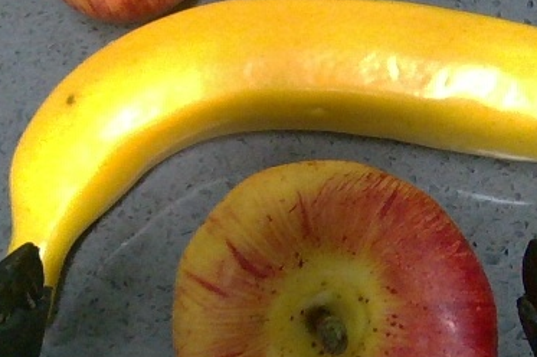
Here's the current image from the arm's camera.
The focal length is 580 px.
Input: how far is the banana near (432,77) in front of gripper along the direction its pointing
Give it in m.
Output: 0.06
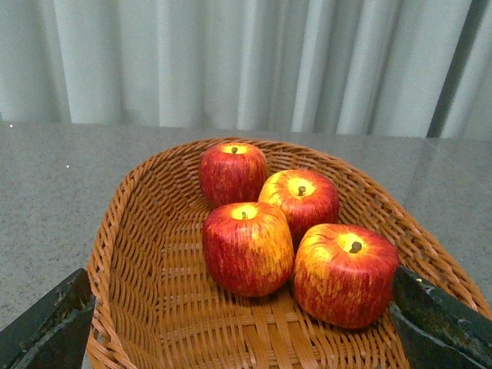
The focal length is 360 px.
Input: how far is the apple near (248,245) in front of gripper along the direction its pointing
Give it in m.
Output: 0.12
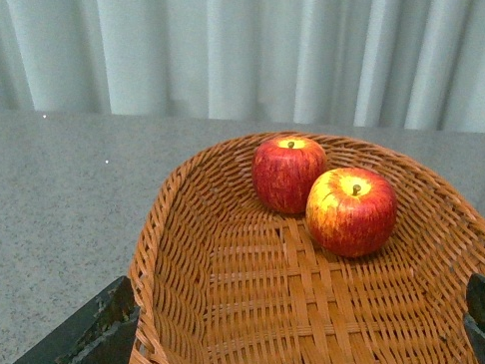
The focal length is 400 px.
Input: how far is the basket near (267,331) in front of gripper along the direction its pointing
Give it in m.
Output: 0.10
